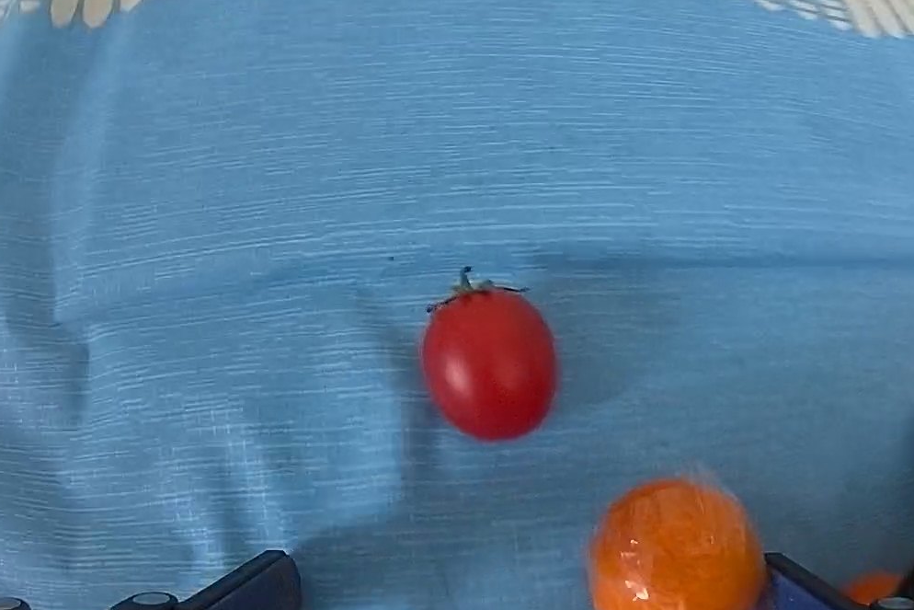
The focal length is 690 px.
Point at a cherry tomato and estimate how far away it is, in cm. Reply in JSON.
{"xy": [489, 362], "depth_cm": 14.2}
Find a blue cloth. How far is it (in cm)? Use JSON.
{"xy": [182, 83], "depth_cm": 17.2}
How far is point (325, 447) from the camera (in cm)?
15.1
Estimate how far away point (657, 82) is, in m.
0.190
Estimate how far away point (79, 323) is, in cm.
15.2
